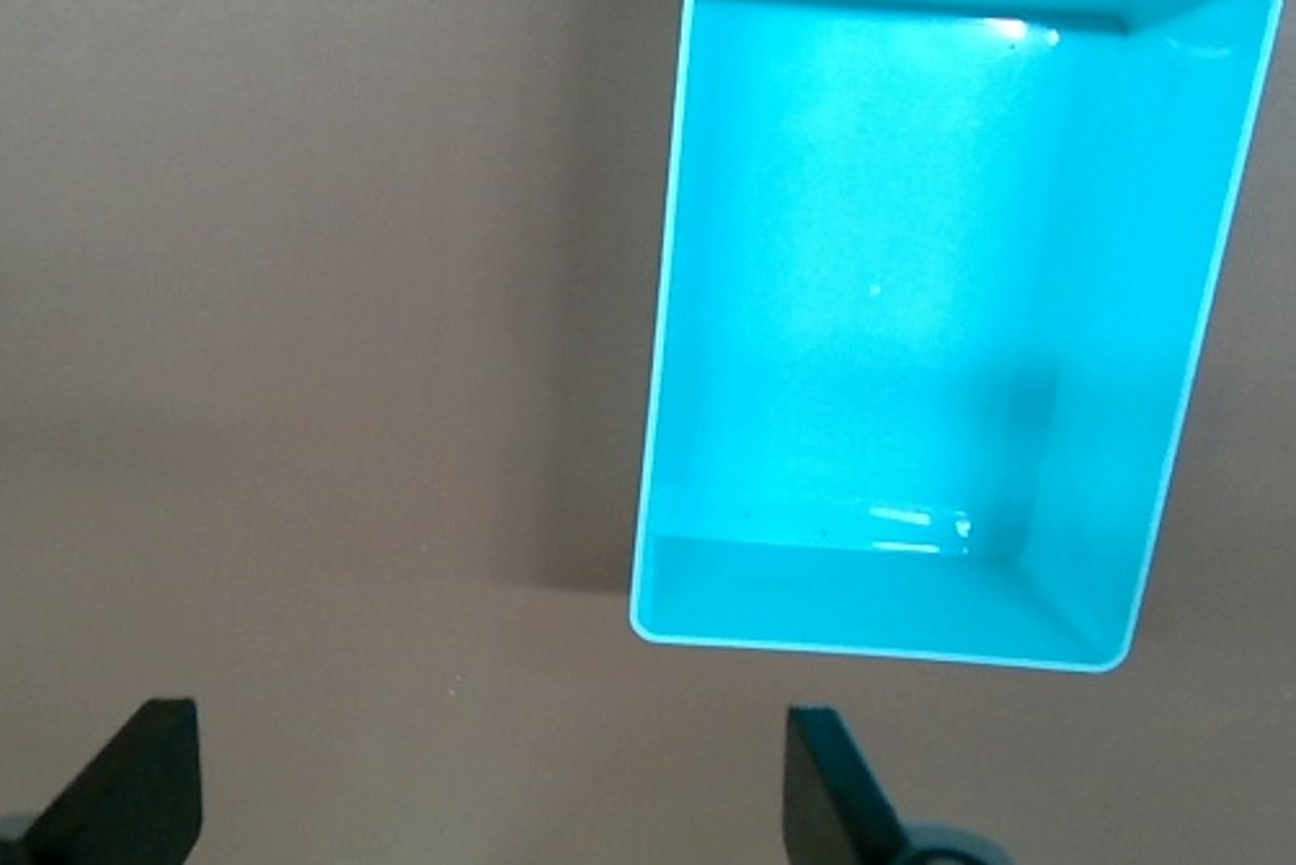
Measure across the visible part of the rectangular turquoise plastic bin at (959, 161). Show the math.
True size ≈ 25.0 cm
Edge pixels: (662, 277), (1205, 326)
Apparent size = √((1205 − 662)² + (326 − 277)²) = 545 px
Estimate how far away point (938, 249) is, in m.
0.53
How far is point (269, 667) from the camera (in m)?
0.61
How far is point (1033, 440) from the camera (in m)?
0.55
